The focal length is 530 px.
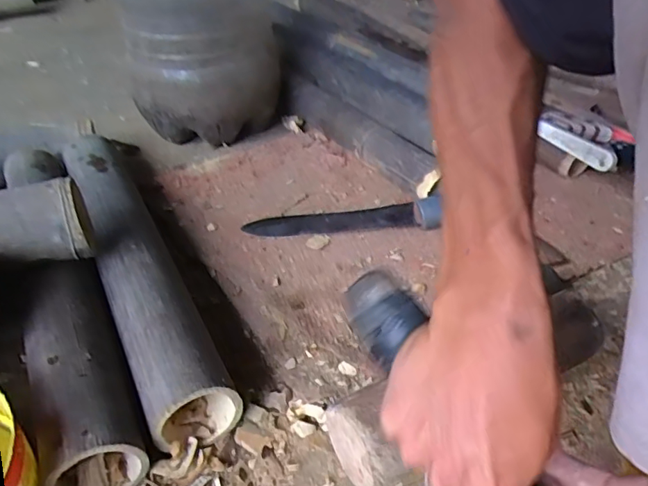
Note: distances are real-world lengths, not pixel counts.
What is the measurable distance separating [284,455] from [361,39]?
2.430 ft

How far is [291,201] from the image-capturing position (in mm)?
725

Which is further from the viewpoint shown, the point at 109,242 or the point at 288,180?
the point at 288,180

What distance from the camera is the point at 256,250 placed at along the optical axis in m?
0.639

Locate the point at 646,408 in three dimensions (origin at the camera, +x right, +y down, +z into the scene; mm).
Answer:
(136, 70, 223)

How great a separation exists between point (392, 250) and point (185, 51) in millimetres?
433

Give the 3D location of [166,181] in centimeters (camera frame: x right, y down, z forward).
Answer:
(-23.3, -9.1, 78.4)

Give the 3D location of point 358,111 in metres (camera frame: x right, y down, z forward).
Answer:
(0.053, -0.200, 0.805)

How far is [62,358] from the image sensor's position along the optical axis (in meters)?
0.427

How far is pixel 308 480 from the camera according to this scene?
42.3cm

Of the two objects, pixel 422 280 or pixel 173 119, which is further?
pixel 173 119

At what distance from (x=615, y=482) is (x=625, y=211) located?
50.9cm

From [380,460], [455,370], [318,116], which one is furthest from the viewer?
[318,116]

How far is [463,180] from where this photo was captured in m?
0.273

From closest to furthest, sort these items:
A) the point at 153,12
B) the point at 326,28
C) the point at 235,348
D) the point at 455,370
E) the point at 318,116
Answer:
1. the point at 455,370
2. the point at 235,348
3. the point at 153,12
4. the point at 318,116
5. the point at 326,28

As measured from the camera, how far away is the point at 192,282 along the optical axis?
58.7 cm

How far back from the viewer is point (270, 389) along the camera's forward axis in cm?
48.9

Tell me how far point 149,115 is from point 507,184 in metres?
0.712

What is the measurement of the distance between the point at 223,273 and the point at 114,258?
122mm

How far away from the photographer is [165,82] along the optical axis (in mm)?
802

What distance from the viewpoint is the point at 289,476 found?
1.388 ft

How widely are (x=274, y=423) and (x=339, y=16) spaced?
83.2 centimetres

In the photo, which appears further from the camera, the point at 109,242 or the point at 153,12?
the point at 153,12
